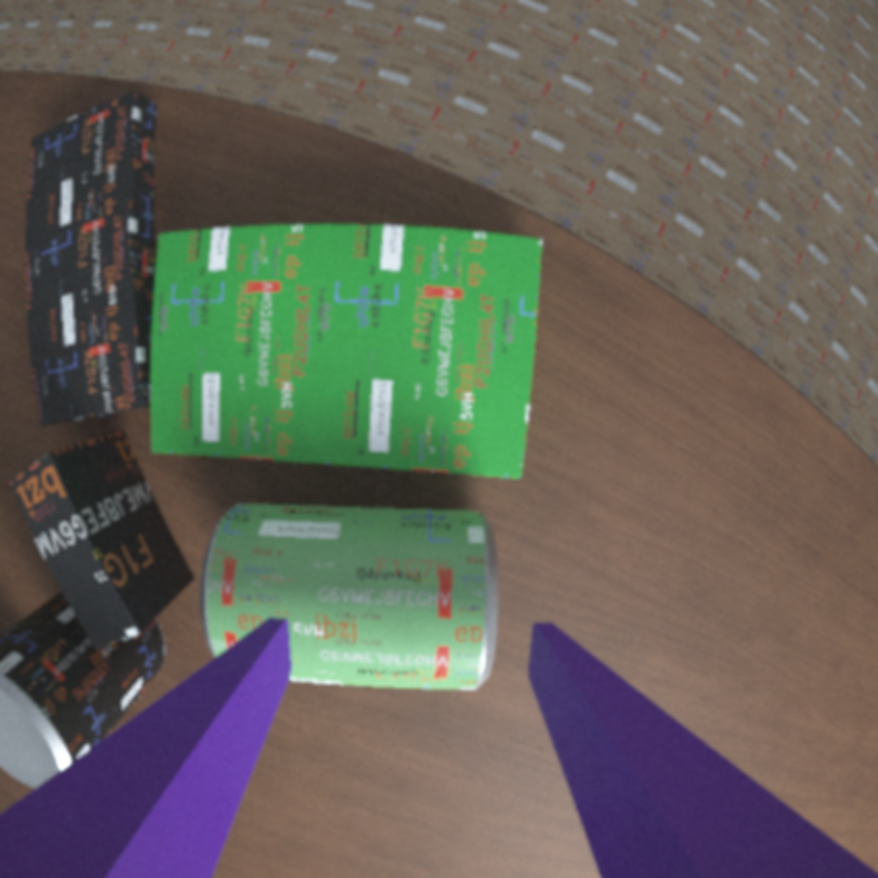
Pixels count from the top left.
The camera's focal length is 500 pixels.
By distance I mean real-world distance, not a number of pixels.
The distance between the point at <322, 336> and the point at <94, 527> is 13 cm.
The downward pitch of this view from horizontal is 81 degrees.
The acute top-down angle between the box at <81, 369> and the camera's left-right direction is 86 degrees.
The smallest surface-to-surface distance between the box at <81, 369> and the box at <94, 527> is 1 cm.
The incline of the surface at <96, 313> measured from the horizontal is 0 degrees.
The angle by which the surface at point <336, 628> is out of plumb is 82 degrees.
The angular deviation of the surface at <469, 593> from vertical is 59 degrees.
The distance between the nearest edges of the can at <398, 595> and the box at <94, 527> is 4 cm.
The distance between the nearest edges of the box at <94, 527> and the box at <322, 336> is 3 cm.
